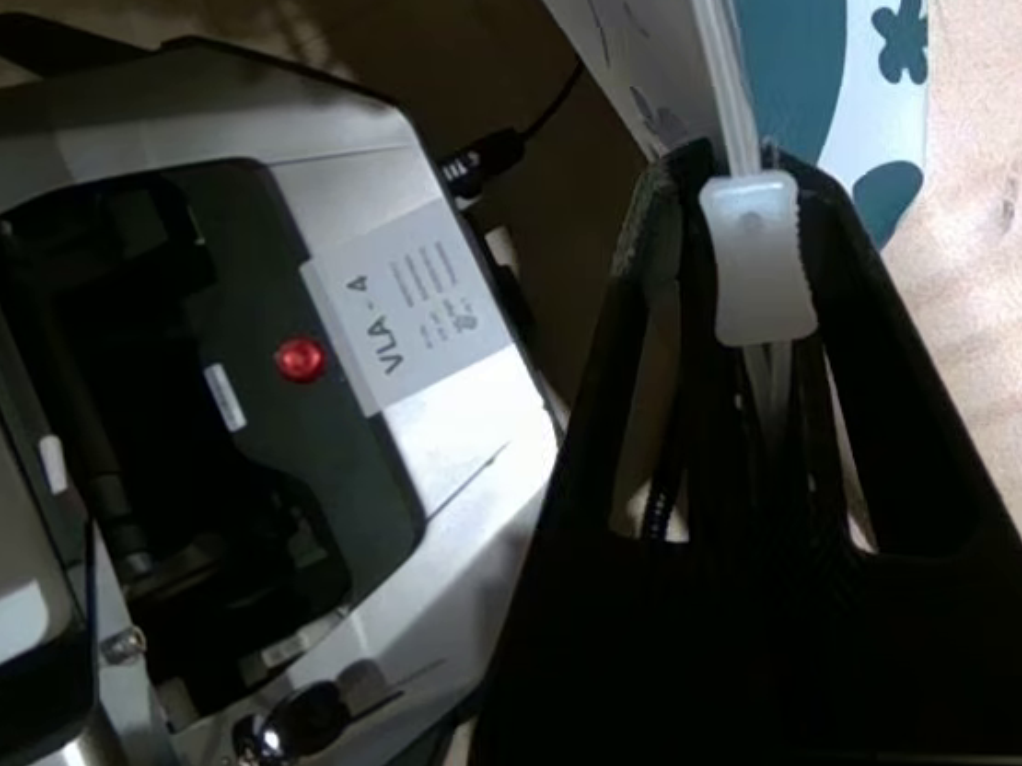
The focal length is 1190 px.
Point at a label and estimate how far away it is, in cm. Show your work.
Pixel: (404, 299)
Edges: (370, 230), (440, 379)
Apparent span = √((440 − 370)² + (379 − 230)²) = 165 px
Physical span ≈ 10.0 cm
Distance from the camera = focal length × physical span / apparent span = 1190 × 10.0 / 165 = 72.1 cm
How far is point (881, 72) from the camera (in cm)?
14.9
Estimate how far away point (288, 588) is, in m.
0.757
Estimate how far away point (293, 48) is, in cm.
101.6
